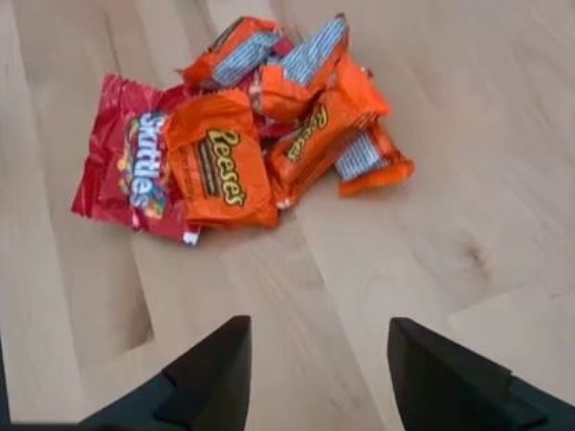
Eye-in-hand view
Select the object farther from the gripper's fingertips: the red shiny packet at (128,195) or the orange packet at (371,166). red shiny packet
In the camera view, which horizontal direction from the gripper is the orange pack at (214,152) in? left
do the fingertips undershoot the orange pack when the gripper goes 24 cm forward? No
